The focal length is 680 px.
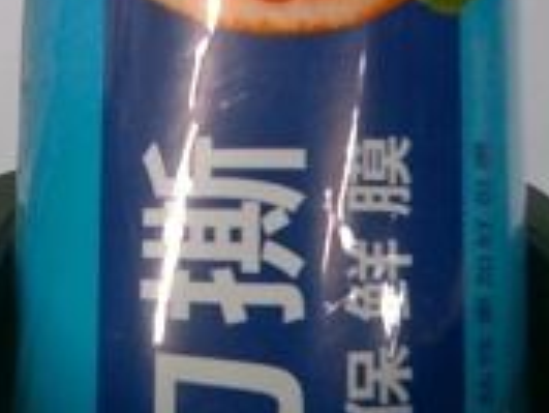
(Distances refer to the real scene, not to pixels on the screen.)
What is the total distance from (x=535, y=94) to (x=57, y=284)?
25.0 centimetres

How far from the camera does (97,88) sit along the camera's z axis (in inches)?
2.54

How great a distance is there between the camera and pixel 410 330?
66 mm

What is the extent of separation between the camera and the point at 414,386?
0.066m

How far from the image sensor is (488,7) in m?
0.068

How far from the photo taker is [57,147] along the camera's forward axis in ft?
0.217

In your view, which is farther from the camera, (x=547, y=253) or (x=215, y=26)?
(x=547, y=253)

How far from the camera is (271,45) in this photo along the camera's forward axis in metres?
0.063

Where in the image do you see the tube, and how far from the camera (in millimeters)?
[265, 175], 63 millimeters

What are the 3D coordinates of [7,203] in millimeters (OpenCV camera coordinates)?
(-35, 0, 84)

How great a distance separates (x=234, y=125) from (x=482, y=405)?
3.7 cm

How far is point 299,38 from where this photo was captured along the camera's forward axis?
2.47 inches

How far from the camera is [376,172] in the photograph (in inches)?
2.54

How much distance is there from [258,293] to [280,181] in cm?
1.1

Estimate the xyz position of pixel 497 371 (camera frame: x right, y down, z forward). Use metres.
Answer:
(0.022, 0.016, 0.071)
